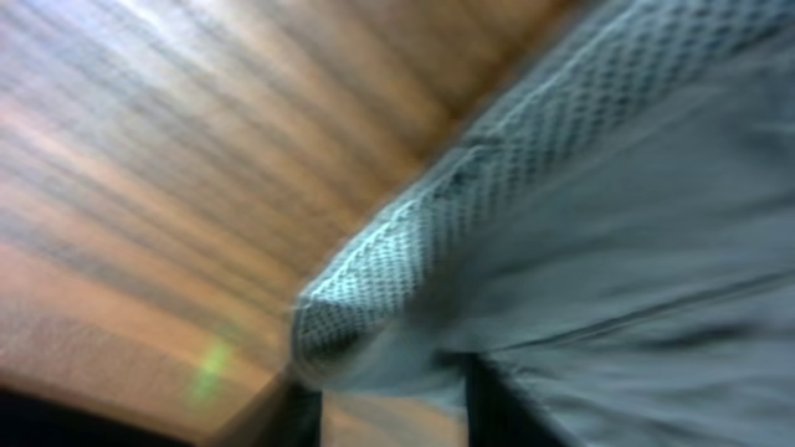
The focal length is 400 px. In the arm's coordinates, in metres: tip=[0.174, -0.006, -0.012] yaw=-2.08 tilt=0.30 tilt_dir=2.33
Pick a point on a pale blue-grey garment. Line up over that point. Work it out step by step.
Pale blue-grey garment: pixel (616, 292)
Going straight down, the gripper lands at: (395, 358)
Error right in the picture ~ 0.040 m
Error up in the picture ~ 0.030 m
Picture right, in the arm's axes = (cos(yaw), sin(yaw)) = (cos(-2.08), sin(-2.08)) = (-0.487, -0.873)
Picture up, in the arm's axes = (-sin(yaw), cos(yaw)) = (0.873, -0.487)
Move = error right * picture right + error up * picture up = 0.040 * (-0.487, -0.873) + 0.030 * (0.873, -0.487) = (0.007, -0.050) m
Goal = tip + move = (0.174, -0.006) + (0.007, -0.050) = (0.181, -0.056) m
Distance to move = sqrt(0.007**2 + (-0.050)**2) = 0.050 m
Lined up before the move (within 0.02 m)? 0.050 >= 0.02, so no
